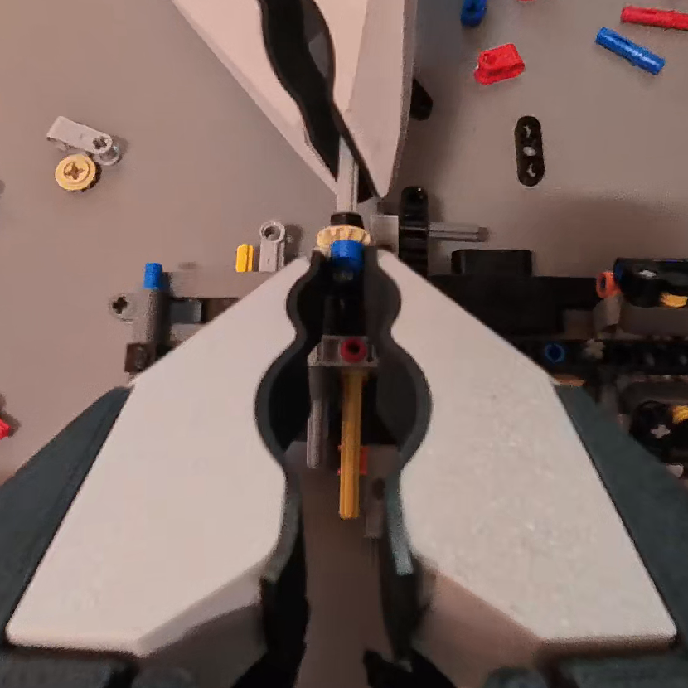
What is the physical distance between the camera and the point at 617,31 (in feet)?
0.740

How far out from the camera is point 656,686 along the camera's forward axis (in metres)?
0.060

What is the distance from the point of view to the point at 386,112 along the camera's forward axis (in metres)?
0.149

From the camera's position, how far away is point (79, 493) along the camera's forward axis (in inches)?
3.11

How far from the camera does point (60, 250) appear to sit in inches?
8.16

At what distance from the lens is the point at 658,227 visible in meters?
0.205

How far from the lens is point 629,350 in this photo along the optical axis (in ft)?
0.528

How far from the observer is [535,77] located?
0.725 ft
